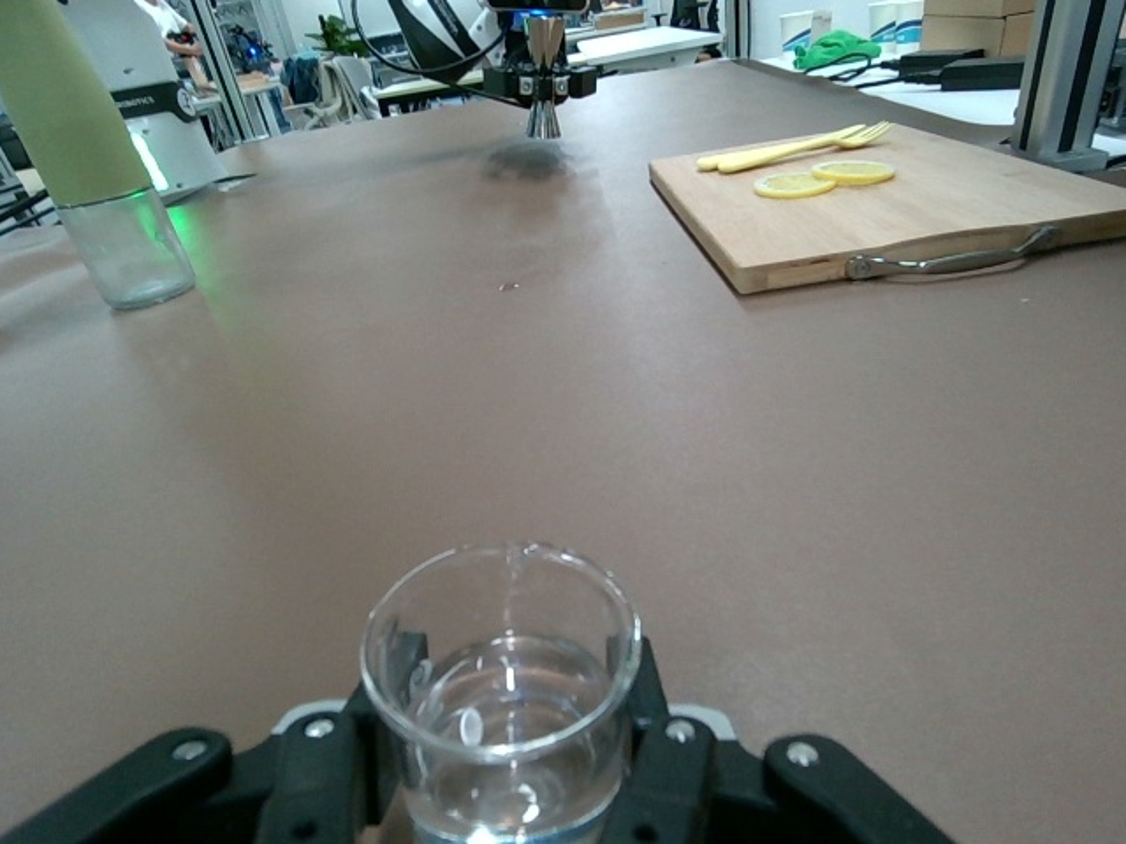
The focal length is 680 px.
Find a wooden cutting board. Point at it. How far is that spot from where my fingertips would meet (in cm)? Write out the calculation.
Where the fingertips would meet: at (522, 672), depth ≈ 16.4 cm
Wooden cutting board: at (959, 197), depth ≈ 42.2 cm
Ahead = object depth - fingertip depth = 42.2 - 16.4 = 25.8 cm
Right of the fingertips ≈ 25.6 cm
Down from the fingertips ≈ -20.2 cm
Straight-line distance = √(ahead² + right² + down²) = √(25.8² + 25.6² + (-20.2)²) = 41.6 cm
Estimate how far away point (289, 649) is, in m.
0.20
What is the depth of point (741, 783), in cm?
10.9
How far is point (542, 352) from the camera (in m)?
0.36
